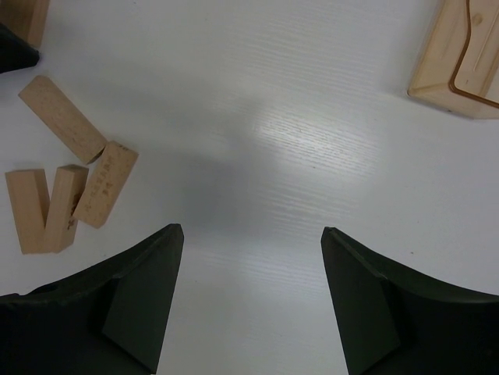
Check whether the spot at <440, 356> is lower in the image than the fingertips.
yes
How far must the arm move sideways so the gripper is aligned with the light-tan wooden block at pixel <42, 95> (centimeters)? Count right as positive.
-17.1
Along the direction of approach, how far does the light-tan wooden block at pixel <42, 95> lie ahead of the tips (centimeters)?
14.4
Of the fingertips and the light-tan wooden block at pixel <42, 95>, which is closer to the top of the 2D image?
the light-tan wooden block at pixel <42, 95>
